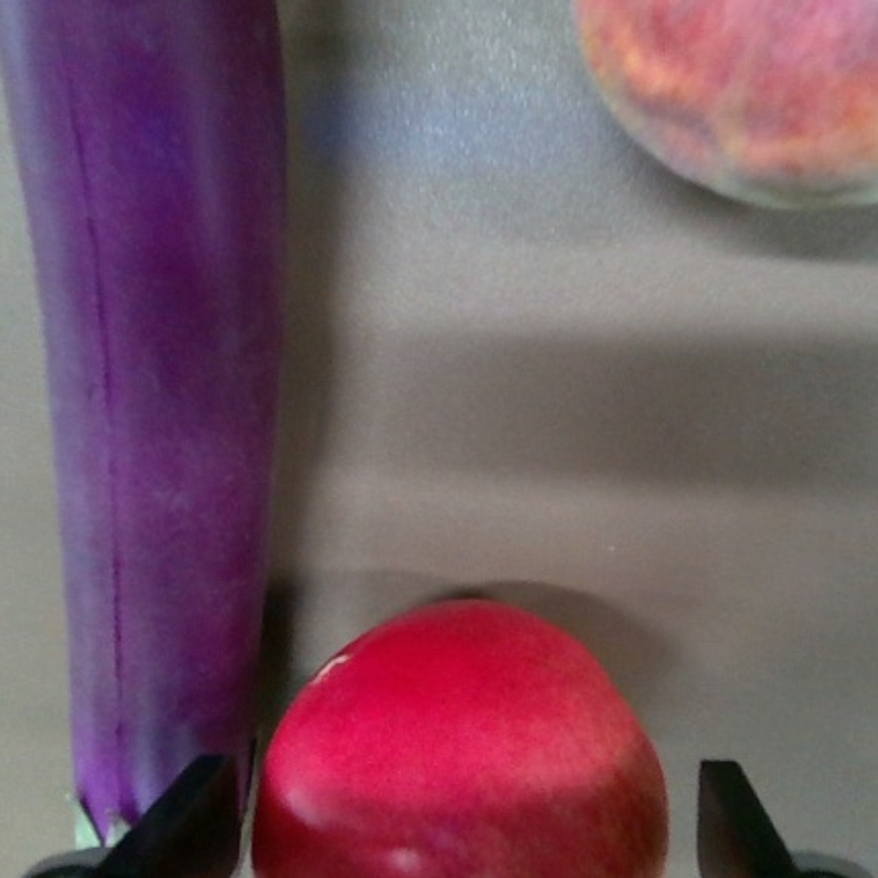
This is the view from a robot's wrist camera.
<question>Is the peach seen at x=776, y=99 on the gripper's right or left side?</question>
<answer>right</answer>
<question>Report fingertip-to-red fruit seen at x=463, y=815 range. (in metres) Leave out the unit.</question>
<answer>0.043</answer>
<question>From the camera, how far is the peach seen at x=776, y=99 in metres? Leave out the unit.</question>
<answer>0.089</answer>
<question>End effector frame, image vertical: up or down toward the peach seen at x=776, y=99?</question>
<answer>up</answer>
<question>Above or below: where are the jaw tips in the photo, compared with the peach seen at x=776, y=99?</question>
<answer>below</answer>
